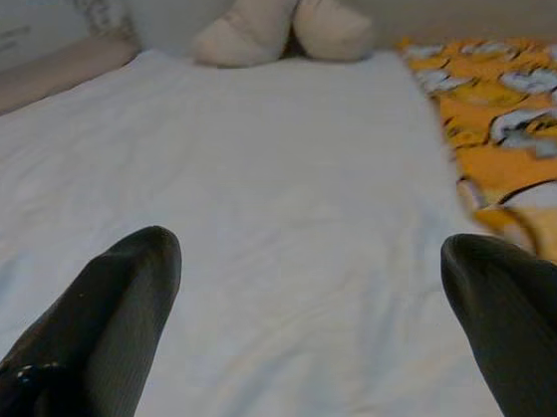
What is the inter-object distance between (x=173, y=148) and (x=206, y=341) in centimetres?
37.0

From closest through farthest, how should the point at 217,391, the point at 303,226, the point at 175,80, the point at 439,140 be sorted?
1. the point at 217,391
2. the point at 303,226
3. the point at 439,140
4. the point at 175,80

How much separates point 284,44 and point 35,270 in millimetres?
879

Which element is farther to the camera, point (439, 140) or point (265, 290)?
point (439, 140)

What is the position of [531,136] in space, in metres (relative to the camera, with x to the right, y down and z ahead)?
(0.333, -0.094, 0.530)

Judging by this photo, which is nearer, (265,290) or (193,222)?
(265,290)

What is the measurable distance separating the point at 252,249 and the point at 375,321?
13.1cm

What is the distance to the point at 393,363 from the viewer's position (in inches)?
10.05

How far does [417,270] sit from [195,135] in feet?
1.359

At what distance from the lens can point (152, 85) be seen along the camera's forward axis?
0.898 metres

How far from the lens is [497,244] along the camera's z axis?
0.291 feet

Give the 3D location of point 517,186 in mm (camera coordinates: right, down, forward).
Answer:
(249, -23, 420)

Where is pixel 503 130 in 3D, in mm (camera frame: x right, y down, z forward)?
(309, -107, 554)

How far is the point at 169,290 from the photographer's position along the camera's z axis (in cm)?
9.8

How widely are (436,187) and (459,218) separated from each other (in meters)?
0.066

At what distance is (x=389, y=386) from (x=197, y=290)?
0.521 feet

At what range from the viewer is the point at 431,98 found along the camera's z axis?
28.09 inches

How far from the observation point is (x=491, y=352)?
8.0 cm

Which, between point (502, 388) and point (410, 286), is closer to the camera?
point (502, 388)

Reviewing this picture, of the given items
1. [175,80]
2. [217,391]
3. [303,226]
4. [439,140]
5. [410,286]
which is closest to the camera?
[217,391]

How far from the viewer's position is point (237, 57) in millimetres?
1006

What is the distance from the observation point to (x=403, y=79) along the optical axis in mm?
827

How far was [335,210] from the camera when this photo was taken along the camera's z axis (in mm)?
418
